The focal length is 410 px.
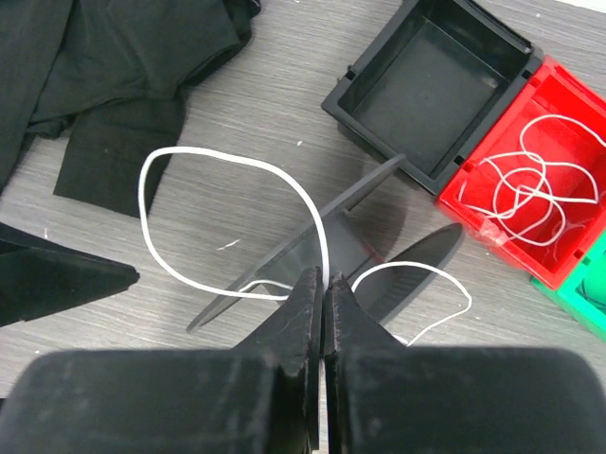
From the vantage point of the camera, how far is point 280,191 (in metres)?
0.413

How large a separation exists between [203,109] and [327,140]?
0.425ft

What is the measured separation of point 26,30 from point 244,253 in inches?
11.71

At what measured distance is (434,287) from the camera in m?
0.396

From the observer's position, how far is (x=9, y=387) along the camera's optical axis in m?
0.429

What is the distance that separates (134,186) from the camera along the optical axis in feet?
1.366

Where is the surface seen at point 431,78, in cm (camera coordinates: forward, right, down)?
(40.2, 12.9, -14.9)

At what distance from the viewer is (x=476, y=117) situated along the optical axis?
386 mm

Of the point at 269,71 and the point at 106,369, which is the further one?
the point at 269,71

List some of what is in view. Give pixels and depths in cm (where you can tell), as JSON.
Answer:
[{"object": "red bin", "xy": [600, 104], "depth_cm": 35.0}, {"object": "empty black bin", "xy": [383, 57], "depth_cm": 36.1}, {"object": "spool", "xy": [353, 236]}]

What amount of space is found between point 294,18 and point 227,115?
0.395 ft

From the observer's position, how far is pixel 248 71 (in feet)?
1.377

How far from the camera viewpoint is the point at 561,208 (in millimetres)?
355

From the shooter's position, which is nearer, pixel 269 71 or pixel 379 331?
pixel 379 331

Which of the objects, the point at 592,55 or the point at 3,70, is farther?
the point at 3,70

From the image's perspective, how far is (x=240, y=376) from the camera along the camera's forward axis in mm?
34

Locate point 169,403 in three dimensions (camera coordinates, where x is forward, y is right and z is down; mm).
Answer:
(33, -10, 14)

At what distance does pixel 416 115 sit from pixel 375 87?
4.9 centimetres
